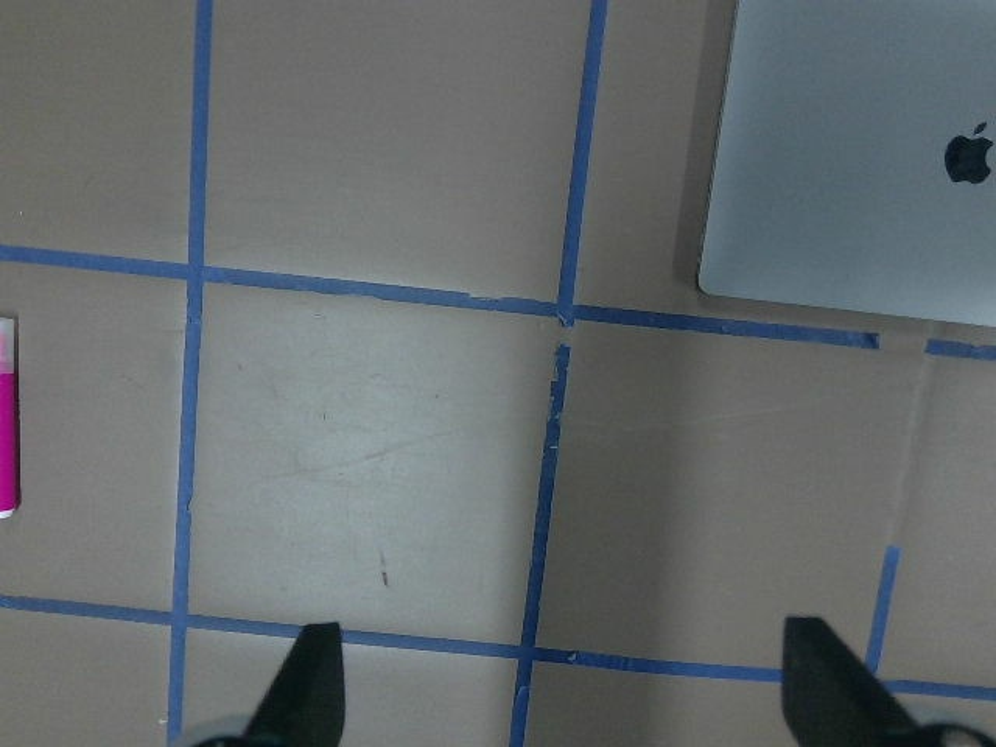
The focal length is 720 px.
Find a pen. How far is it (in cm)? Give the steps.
Position in the image: (8, 422)
Endpoints: (9, 319), (9, 515)
Span in the image = 515 - 319 = 196 px
Actual span ≈ 13.1 cm
Depth = focal length * actual span / span in the image = 720 * 13.1 / 196 = 48.1 cm
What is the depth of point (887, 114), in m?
0.442
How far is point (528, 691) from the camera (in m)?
0.508
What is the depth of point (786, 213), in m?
0.451
